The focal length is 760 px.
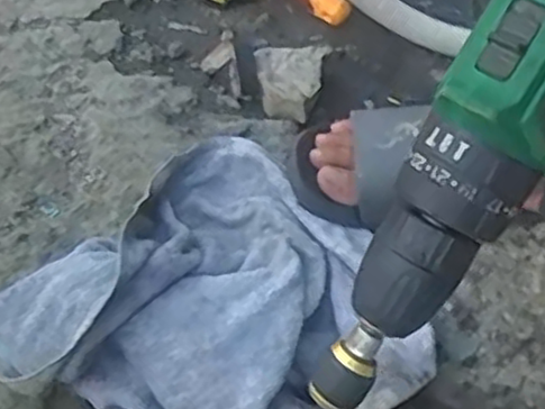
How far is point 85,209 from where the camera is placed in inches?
26.11

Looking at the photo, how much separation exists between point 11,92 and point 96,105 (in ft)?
0.284

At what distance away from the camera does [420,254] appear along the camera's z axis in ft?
0.939

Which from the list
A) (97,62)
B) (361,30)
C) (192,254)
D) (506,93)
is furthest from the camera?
(361,30)

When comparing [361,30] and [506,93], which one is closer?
[506,93]

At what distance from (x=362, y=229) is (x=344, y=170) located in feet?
0.174

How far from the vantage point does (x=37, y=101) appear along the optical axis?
73.0cm

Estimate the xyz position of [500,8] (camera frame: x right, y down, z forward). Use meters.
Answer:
(0.080, -0.069, 0.271)

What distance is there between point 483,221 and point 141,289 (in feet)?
1.013

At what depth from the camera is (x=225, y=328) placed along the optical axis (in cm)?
52.9

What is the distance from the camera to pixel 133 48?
783 mm

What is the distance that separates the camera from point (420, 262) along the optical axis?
0.286 metres

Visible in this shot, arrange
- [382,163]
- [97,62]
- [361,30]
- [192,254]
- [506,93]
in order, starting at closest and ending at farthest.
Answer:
[506,93] < [192,254] < [382,163] < [97,62] < [361,30]

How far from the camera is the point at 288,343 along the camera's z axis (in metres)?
0.543

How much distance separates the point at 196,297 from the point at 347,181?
0.172 metres

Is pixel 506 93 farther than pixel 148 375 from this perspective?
No

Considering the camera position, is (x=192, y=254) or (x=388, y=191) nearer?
(x=192, y=254)

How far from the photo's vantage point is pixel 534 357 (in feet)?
2.011

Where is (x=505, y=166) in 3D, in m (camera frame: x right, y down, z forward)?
(0.082, -0.013, 0.273)

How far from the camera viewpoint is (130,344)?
20.58 inches

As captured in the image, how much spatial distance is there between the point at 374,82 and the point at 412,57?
57mm

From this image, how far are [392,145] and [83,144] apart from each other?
286 millimetres

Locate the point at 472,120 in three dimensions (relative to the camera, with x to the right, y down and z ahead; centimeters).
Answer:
(7.0, -2.9, 26.9)
